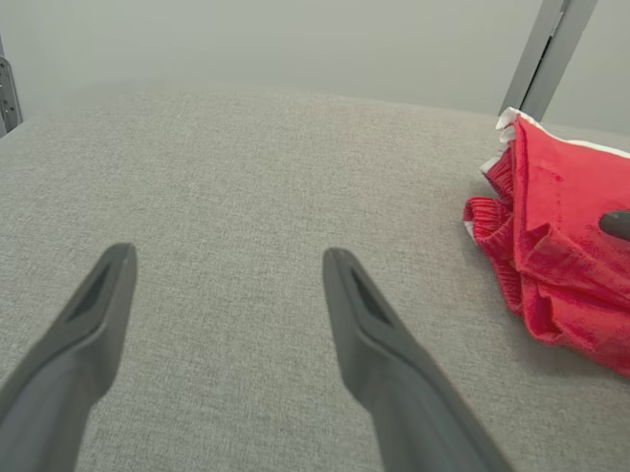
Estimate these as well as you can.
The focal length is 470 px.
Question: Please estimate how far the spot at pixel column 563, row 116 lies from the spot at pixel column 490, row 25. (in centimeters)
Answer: 20.7 centimeters

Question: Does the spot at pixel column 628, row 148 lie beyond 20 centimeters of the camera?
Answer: yes

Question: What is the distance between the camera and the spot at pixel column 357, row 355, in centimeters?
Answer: 8.7 centimeters

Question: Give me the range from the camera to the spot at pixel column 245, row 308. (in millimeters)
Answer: 247 millimeters

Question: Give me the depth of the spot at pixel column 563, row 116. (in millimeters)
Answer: 888 millimeters

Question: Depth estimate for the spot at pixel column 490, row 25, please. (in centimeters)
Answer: 81.3 centimeters

